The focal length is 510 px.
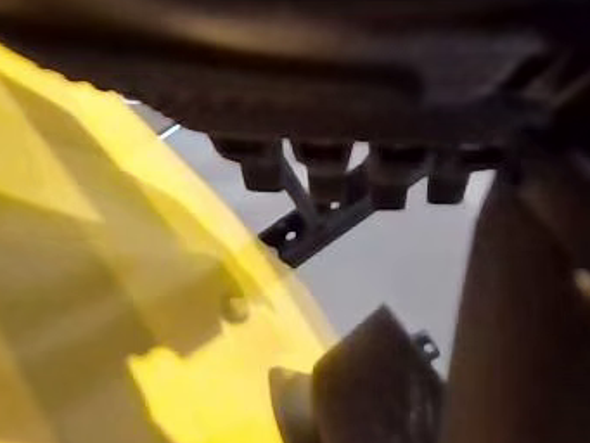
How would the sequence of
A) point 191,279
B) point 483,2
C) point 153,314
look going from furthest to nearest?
point 191,279, point 153,314, point 483,2

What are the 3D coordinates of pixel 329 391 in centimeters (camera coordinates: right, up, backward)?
(0.9, -4.4, -13.2)

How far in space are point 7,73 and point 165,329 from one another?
0.08 meters

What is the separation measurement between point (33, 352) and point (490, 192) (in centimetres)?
6.5

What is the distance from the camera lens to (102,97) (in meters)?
0.23

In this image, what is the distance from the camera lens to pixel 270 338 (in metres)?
0.20

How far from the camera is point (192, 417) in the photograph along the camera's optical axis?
0.339 ft

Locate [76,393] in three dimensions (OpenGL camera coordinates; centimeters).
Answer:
(-3.1, -2.5, -7.8)

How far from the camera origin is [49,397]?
0.07m

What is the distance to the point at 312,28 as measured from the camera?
0.05 m

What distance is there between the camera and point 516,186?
2.07 inches

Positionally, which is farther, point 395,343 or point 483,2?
point 395,343

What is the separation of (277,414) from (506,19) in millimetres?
125

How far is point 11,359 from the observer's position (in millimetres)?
71

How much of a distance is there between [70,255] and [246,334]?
0.266ft

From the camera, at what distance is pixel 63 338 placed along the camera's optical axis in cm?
8.4

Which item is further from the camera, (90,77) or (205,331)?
(205,331)

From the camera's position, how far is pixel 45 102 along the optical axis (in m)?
0.16

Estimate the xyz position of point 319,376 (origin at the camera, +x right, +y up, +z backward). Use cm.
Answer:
(0.7, -4.2, -13.9)

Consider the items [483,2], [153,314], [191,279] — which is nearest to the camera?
[483,2]

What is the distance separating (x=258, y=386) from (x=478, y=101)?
12.1cm

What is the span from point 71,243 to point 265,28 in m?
0.08

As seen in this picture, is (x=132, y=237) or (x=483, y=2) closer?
(x=483, y=2)
